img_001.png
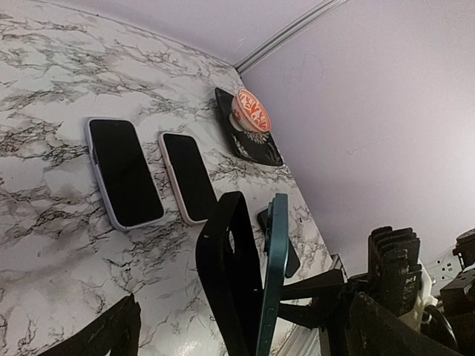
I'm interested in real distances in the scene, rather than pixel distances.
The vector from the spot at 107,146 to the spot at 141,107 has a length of 12.0 centimeters.
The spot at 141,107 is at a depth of 36.9 centimeters.
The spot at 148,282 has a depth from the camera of 25.7 centimeters.
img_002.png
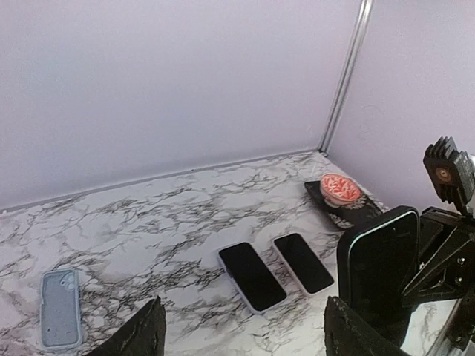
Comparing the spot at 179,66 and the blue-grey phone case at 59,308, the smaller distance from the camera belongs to the blue-grey phone case at 59,308.
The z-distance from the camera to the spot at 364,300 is 13.9 centimeters.
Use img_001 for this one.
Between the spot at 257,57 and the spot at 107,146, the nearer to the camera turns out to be the spot at 107,146.
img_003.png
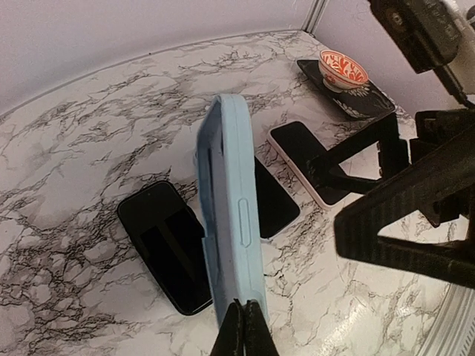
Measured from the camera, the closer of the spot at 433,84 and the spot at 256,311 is the spot at 256,311.
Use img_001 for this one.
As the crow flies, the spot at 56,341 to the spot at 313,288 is 23.3 centimeters.
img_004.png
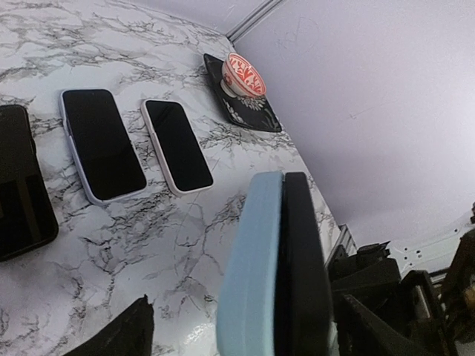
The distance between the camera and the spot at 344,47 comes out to 61.1 centimeters.
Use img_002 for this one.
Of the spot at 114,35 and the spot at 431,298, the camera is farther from the spot at 114,35.
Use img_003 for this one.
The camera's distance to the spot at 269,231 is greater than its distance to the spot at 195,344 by 7.1 centimeters.
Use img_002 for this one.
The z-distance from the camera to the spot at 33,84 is 37.2 centimeters.
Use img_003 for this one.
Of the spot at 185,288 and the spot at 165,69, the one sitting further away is the spot at 165,69.
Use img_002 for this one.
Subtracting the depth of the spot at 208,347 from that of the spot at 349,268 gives -19.4 centimeters.
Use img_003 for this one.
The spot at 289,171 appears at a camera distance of 35.6 centimeters.
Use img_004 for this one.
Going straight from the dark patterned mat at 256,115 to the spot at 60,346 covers 54.9 centimeters.
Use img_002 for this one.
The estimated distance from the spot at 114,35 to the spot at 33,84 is 20.7 centimeters.
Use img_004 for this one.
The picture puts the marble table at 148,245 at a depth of 25.5 centimeters.
